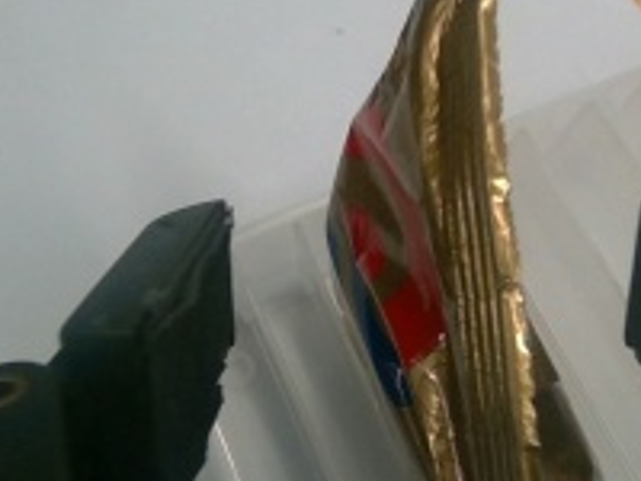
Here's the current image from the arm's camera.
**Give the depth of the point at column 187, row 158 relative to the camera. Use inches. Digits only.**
11.4

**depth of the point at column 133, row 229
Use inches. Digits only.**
11.0

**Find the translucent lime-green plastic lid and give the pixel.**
not in frame

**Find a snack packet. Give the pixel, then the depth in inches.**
column 466, row 357, 3.1 inches

